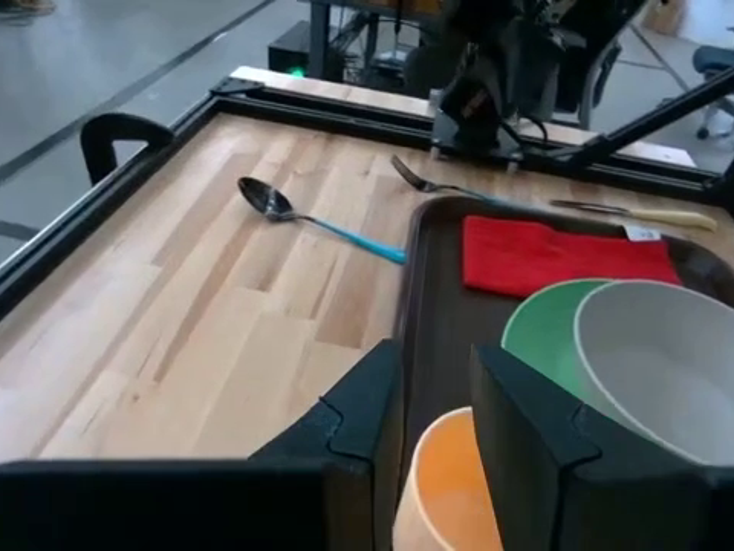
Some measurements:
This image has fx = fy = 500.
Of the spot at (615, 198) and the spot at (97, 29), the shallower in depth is the spot at (615, 198).
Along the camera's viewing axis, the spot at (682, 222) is 603 mm out.
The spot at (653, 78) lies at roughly 3653 mm from the camera.
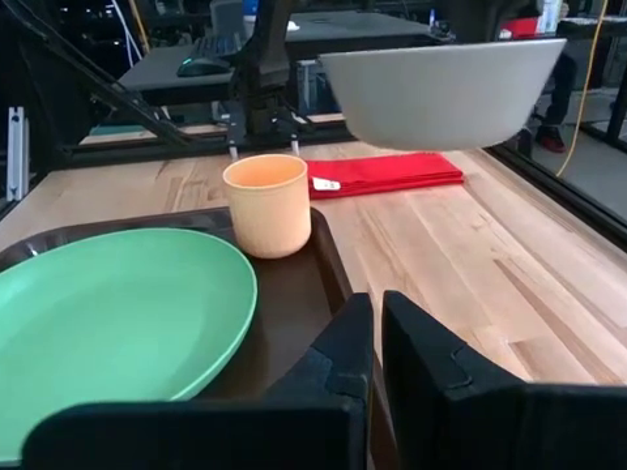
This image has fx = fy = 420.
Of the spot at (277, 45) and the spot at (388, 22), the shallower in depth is the spot at (277, 45).
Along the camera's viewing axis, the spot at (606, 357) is 315 mm out.
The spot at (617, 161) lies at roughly 3028 mm from the camera.
